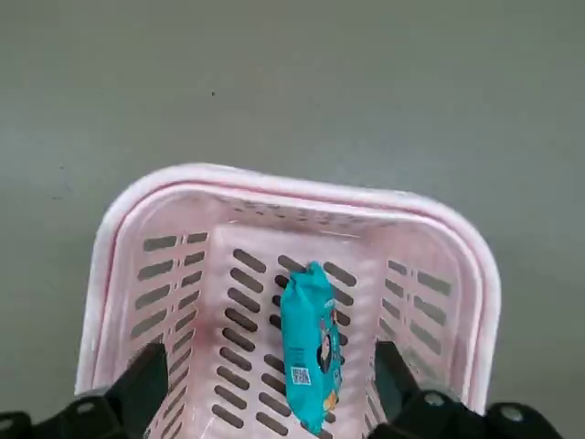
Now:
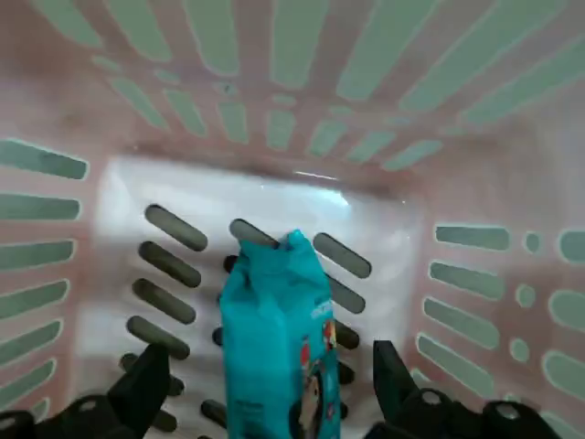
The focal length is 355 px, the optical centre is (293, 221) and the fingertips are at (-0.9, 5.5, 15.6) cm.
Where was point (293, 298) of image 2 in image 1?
[316, 298]
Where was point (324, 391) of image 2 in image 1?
[332, 345]
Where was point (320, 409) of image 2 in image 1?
[330, 354]
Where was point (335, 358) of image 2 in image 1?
[336, 329]
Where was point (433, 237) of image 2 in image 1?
[386, 265]
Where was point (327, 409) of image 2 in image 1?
[333, 354]
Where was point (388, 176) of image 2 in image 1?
[361, 234]
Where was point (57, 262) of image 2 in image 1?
[195, 282]
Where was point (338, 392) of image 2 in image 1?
[339, 347]
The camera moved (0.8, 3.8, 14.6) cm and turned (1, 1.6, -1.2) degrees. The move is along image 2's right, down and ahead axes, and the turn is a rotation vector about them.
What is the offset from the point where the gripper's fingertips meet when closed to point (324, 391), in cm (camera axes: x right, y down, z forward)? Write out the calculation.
In image 1: (332, 345)
Lens distortion: small
Corrected for the turn = (332, 345) rotated by (-1, -1.6, 1.2) degrees = (320, 352)
Parallax in y = 352 − 391 = -39 px
Pixels from centre = 352 − 221 = 131 px
Depth = (focal length × move down − pixels from centre × move ahead) ÷ parallax = (355 × 3.8 − 131 × 14.6) ÷ (-39) = (1349 − 1912.6) ÷ (-39) = -563.6 ÷ (-39) = 14.5 cm
Right of the camera = (x − centre x) × depth ÷ focal length = (324 − 293) × 14.5 ÷ 355 = 1.3 cm
Down from the camera = (y − centre y) × depth ÷ focal length = (391 − 221) × 14.5 ÷ 355 = 6.9 cm
From the fingertips = (right, down, depth) − fingertips = (1.3, 6.9, 14.5) − (-0.9, 5.5, 15.6) = (2.2, 1.4, -1.1) cm
If I closed now, would that point be between the fingertips? maybe
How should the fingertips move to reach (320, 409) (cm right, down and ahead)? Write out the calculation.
In image 1: (330, 354)
Lens distortion: small
Corrected for the turn = (330, 354) rotated by (-1, -1.6, 1.2) degrees = (317, 361)
Parallax in y = 361 − 409 = -48 px
Pixels from centre = 361 − 221 = 140 px
Depth = (focal length × move down − pixels from centre × move ahead) ÷ parallax = (355 × 3.8 − 140 × 14.6) ÷ (-48) = (1349 − 2044) ÷ (-48) = -695 ÷ (-48) = 14.5 cm
Right of the camera = (x − centre x) × depth ÷ focal length = (320 − 293) × 14.5 ÷ 355 = 1.1 cm
Down from the camera = (y − centre y) × depth ÷ focal length = (409 − 221) × 14.5 ÷ 355 = 7.7 cm
From the fingertips = (right, down, depth) − fingertips = (1.1, 7.7, 14.5) − (-0.9, 5.5, 15.6) = (2.0, 2.2, -1.1) cm
If I closed now, would that point be between the fingertips? no
